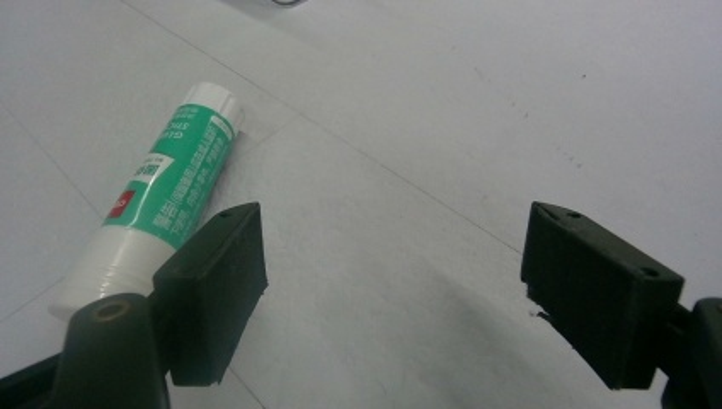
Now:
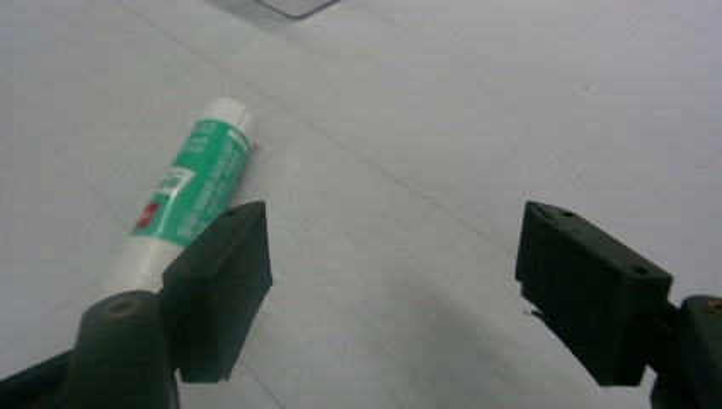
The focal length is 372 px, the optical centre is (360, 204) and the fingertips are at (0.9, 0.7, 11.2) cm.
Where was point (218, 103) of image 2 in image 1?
[201, 87]
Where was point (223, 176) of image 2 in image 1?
[205, 163]
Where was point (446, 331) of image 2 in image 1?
[441, 326]
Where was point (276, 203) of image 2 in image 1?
[262, 193]
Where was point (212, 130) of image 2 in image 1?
[193, 115]
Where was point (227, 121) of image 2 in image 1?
[209, 106]
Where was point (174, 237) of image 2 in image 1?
[149, 227]
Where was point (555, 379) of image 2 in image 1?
[555, 376]
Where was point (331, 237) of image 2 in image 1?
[319, 228]
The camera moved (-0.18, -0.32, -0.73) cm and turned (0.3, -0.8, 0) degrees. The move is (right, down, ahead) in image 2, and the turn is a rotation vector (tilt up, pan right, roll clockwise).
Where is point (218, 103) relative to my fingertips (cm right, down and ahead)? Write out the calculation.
Same point in image 1: (201, 87)
Lens distortion: small
Without the rotation = (201, 87) rotated by (-0.3, 0.8, 0) degrees = (207, 90)
Disparity in y = 90 − 103 = -13 px
Pixels from centre = 90 − 204 = -114 px
Depth = (focal length × move down − pixels from centre × move ahead) / disparity = (372 × (-0.32) − (-114) × (-0.73)) / (-13) = (-119.04 − 83.22) / (-13) = -202.26 / (-13) = 15.6 cm
Right of the camera = (x − centre x) × depth / focal length = (218 − 360) × 15.6 / 372 = -6.0 cm
Down from the camera = (y − centre y) × depth / focal length = (103 − 204) × 15.6 / 372 = -4.2 cm
From the fingertips = (right, down, depth) − fingertips = (-6.0, -4.2, 15.6) − (0.9, 0.7, 11.2) = (-6.9, -4.9, 4.4) cm
Is that point where the fingertips would close? no
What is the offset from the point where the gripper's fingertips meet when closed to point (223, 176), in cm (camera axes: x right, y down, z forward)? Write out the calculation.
Same point in image 1: (205, 163)
Lens distortion: small
Without the rotation = (205, 163) rotated by (-0.3, 0.8, 0) degrees = (211, 165)
Disparity in x = 211 − 223 = -12 px
Pixels from centre = 211 − 360 = -149 px
Depth = (focal length × move right − pixels from centre × move ahead) / disparity = (372 × (-0.18) − (-149) × (-0.73)) / (-12) = (-66.96 − 108.77) / (-12) = -175.73 / (-12) = 14.6 cm
Right of the camera = (x − centre x) × depth / focal length = (223 − 360) × 14.6 / 372 = -5.4 cm
Down from the camera = (y − centre y) × depth / focal length = (176 − 204) × 14.6 / 372 = -1.1 cm
From the fingertips = (right, down, depth) − fingertips = (-5.4, -1.1, 14.6) − (0.9, 0.7, 11.2) = (-6.3, -1.8, 3.4) cm
Is that point where the fingertips would close? no
